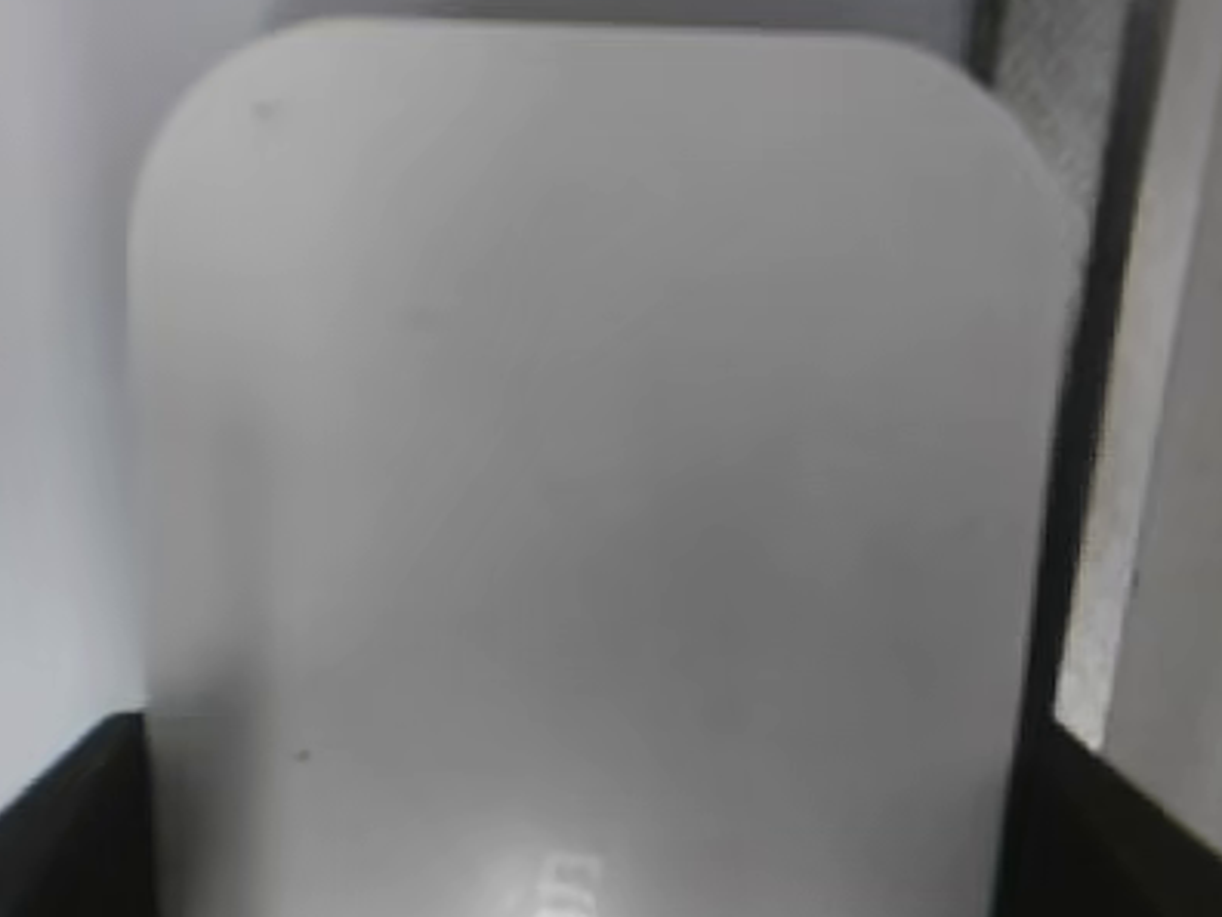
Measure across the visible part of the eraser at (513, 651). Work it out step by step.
Actual size ~ 5.9 cm
Edge pixels: (149, 651), (1022, 651)
Apparent size = 1022 - 149 = 873 px
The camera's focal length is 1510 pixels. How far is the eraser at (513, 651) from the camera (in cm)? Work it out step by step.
Distance = focal length * actual size / apparent size = 1510 * 5.9 / 873 = 10.2 cm
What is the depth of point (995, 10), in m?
0.125
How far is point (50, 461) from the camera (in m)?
0.148
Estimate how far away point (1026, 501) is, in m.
0.099
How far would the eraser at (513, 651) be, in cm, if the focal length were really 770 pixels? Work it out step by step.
Distance = focal length * actual size / apparent size = 770 * 5.9 / 873 = 5.2 cm
